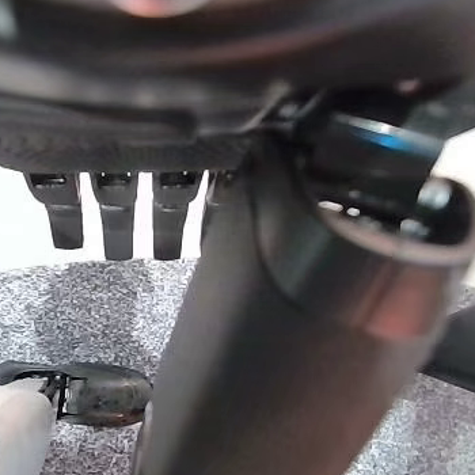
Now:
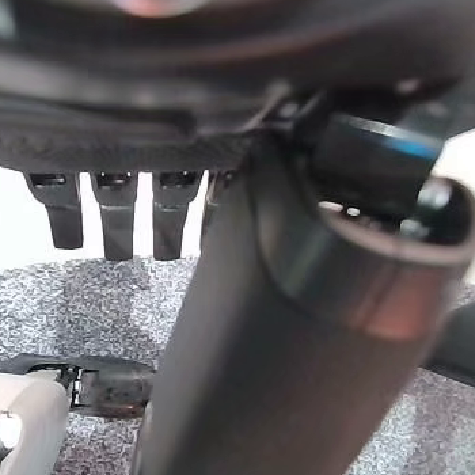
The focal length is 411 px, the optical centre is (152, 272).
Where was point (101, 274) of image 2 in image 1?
[90, 278]
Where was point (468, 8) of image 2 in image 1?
on the gripper
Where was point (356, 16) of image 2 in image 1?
on the gripper
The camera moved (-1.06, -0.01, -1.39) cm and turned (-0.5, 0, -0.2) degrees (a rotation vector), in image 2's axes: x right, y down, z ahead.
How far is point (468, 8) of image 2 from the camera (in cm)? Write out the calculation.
In image 1: it moves with the camera, so can't triangulate
Depth ≈ 4.6 cm
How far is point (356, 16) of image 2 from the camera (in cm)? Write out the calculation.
In image 1: it moves with the camera, so can't triangulate
Depth ≈ 4.7 cm
